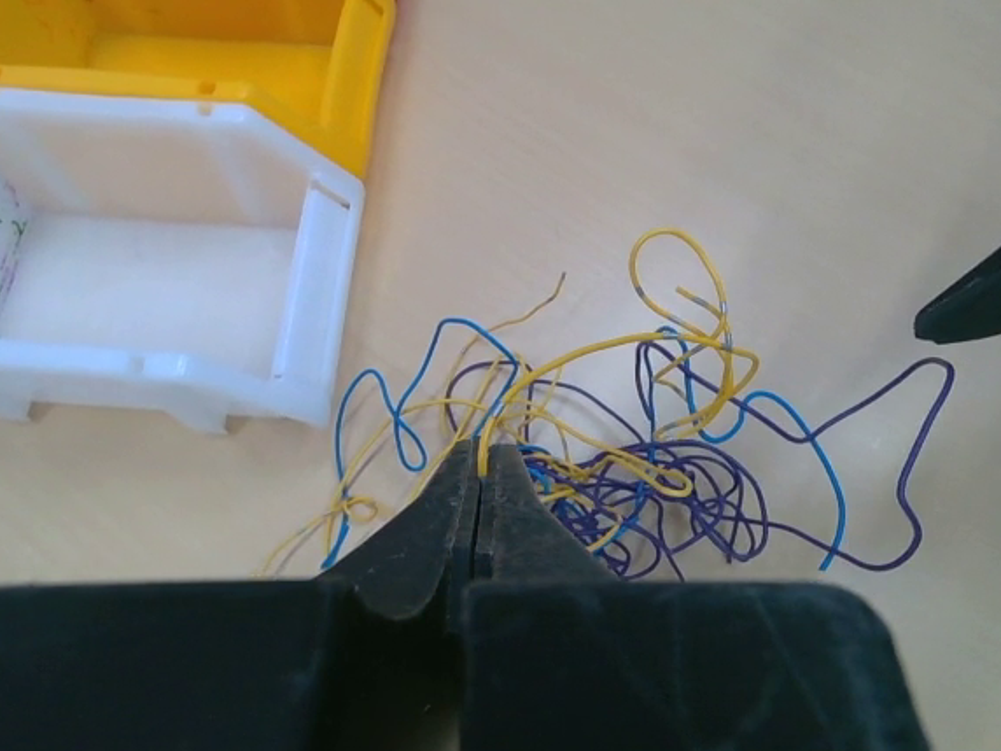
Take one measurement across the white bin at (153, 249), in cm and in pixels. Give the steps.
Physical span ≈ 12.7 cm
Opposite edges: (139, 407), (159, 102)
Span in the image = √((159 − 139)² + (407 − 102)²) = 306 px
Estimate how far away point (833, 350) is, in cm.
33.7
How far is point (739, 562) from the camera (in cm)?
29.9
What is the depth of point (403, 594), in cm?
7.1
